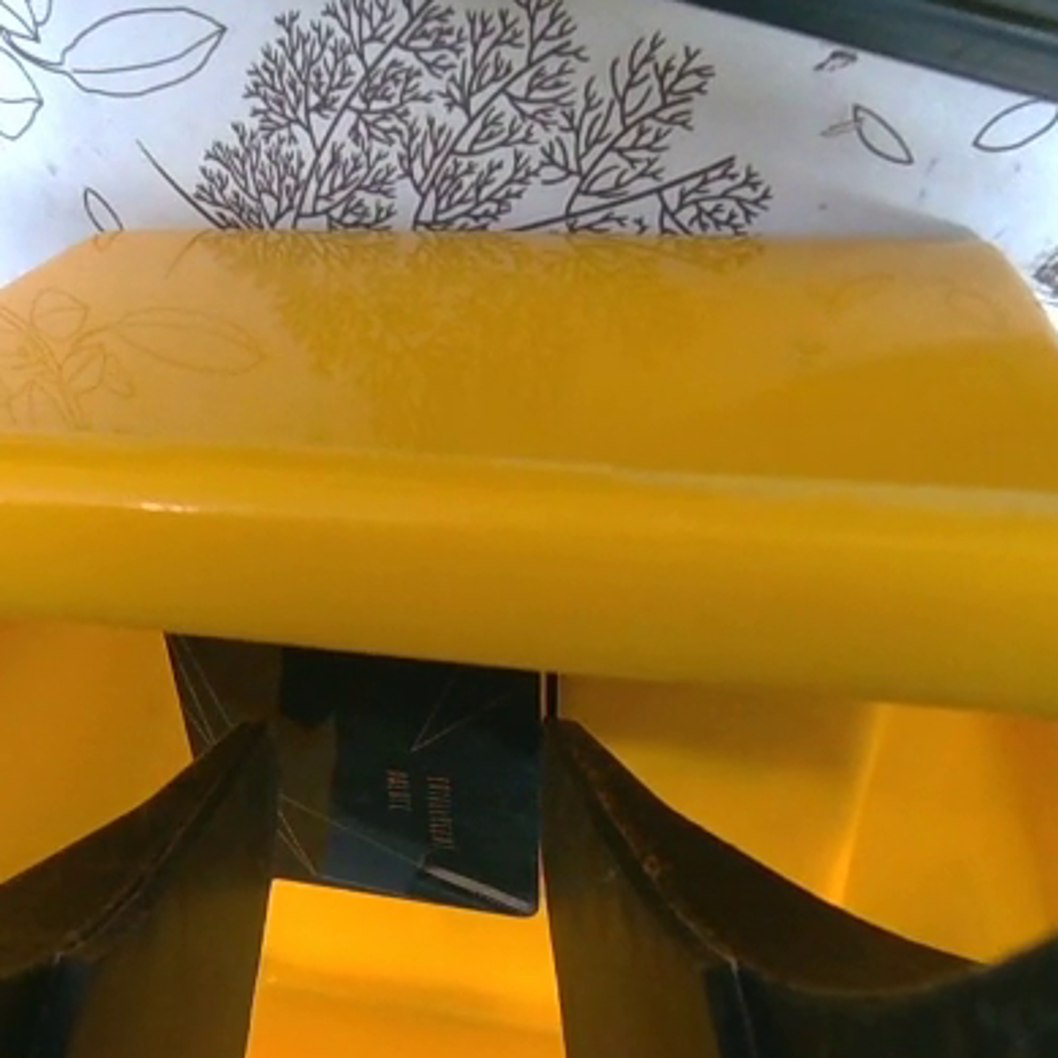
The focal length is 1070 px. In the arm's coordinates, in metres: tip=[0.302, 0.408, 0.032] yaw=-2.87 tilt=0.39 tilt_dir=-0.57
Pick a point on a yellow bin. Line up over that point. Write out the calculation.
Yellow bin: at (814, 518)
Spot straight below the gripper: (404, 745)
Error right in the image: about 0.038 m
Error up in the image: about 0.074 m
Image right, in the arm's axes = (cos(yaw), sin(yaw)) = (cos(-2.87), sin(-2.87)) = (-0.963, -0.268)
Image up, in the arm's axes = (-sin(yaw), cos(yaw)) = (0.268, -0.963)
Move = error right * image right + error up * image up = 0.038 * (-0.963, -0.268) + 0.074 * (0.268, -0.963) = (-0.017, -0.081) m
Goal = tip + move = (0.302, 0.408) + (-0.017, -0.081) = (0.285, 0.327) m
Distance to move = sqrt((-0.017)^2 + (-0.081)^2) = 0.083 m
Lined up before moving (within 0.02 m)? 0.083 >= 0.02, so no
